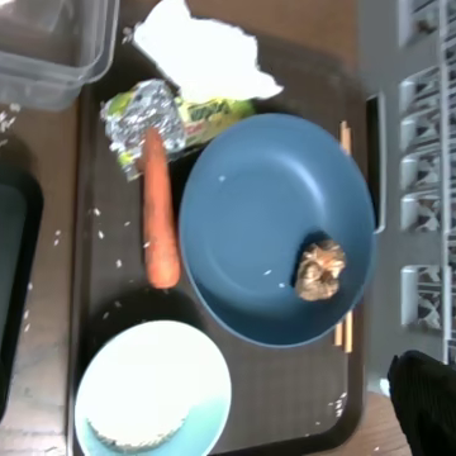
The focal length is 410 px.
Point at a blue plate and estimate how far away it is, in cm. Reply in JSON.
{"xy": [276, 195], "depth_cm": 40.7}
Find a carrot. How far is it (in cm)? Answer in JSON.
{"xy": [158, 209], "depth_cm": 26.7}
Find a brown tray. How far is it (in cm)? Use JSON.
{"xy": [290, 380], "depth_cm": 40.5}
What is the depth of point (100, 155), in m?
0.340
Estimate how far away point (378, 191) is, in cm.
43.2
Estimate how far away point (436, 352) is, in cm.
36.5
